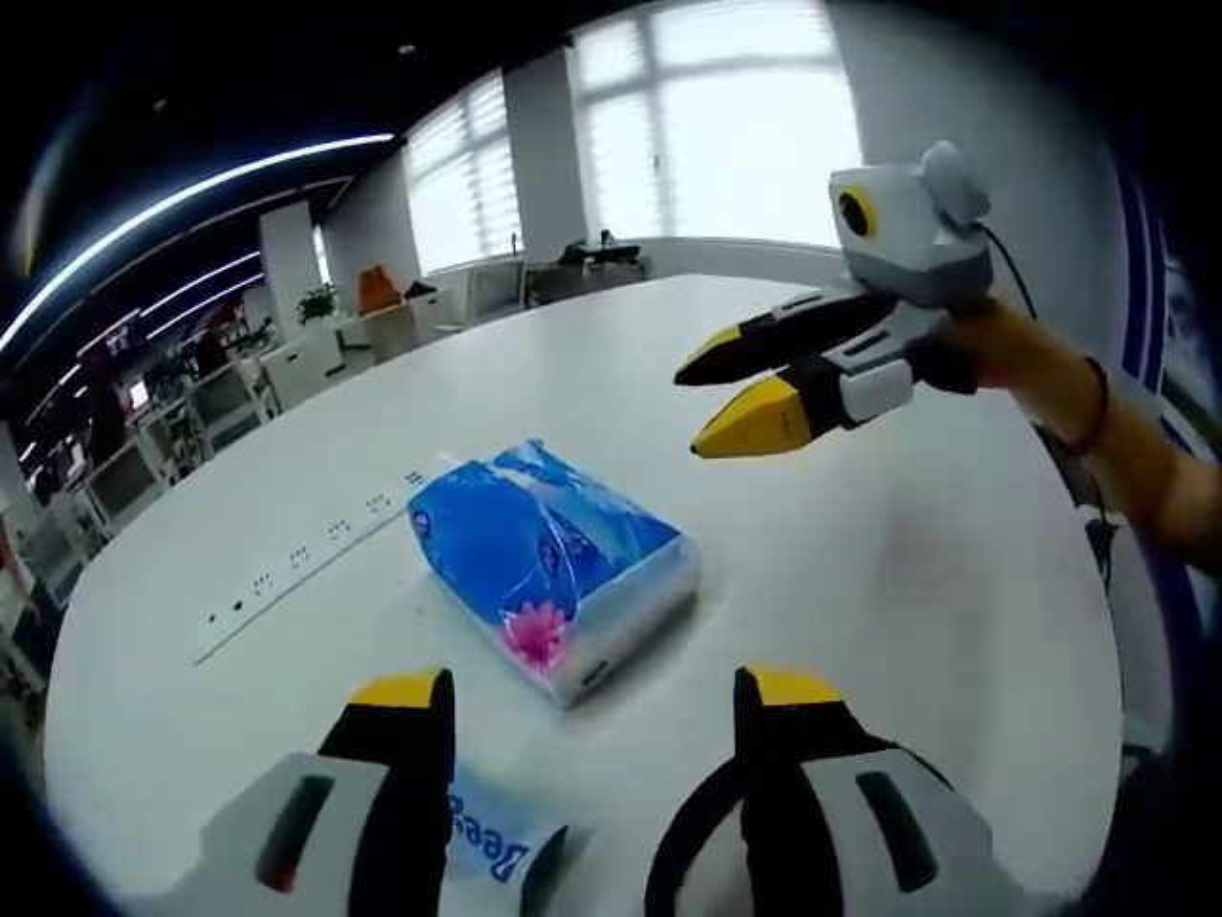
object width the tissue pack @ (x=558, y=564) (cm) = 9
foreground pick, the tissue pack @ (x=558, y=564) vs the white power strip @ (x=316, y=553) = tissue pack
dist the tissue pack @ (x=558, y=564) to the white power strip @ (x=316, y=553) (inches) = 9
